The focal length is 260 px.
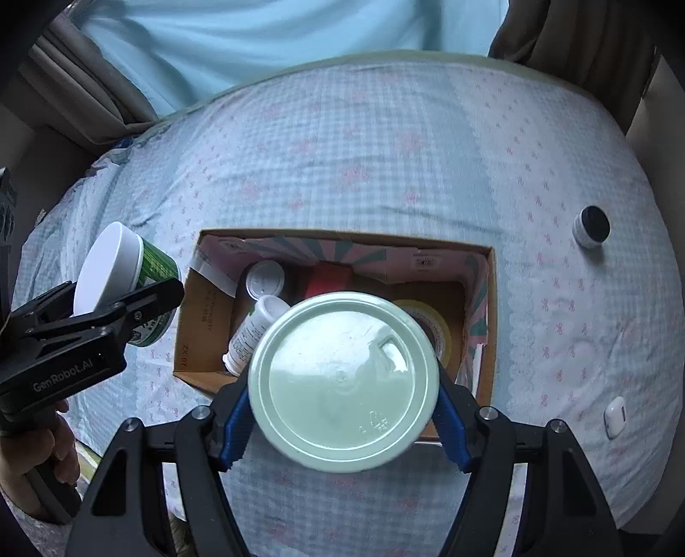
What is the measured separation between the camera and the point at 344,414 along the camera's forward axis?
8.1 cm

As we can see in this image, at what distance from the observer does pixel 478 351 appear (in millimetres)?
188

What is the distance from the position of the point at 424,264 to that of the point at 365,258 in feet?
0.186

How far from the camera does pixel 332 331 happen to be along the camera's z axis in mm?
94

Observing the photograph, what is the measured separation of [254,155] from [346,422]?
0.448 m

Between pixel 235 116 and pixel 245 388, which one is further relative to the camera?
pixel 235 116

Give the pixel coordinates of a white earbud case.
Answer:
[615, 416]

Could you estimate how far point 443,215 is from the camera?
0.297m

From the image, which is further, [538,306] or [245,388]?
[538,306]

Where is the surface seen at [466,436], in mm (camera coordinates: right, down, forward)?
(38, 44, 65)

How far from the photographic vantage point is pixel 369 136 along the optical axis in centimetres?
34.7

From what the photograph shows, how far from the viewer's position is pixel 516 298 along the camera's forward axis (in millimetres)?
259

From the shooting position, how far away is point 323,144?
36.1 centimetres

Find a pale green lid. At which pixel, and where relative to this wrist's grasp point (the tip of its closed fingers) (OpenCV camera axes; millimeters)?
(345, 381), offset (0, -6, -44)

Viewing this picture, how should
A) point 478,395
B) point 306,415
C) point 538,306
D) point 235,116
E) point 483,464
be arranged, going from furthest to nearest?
1. point 235,116
2. point 538,306
3. point 478,395
4. point 306,415
5. point 483,464

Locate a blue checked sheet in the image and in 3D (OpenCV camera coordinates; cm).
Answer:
[385, 163], at (6.1, -18.0, 32.9)

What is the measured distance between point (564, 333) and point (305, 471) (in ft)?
1.184

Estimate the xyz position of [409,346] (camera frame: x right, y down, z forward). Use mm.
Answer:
(23, 19, 89)

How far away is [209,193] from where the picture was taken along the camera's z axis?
0.394 m

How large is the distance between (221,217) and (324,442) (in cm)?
39.1

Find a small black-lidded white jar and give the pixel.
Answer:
(592, 226)
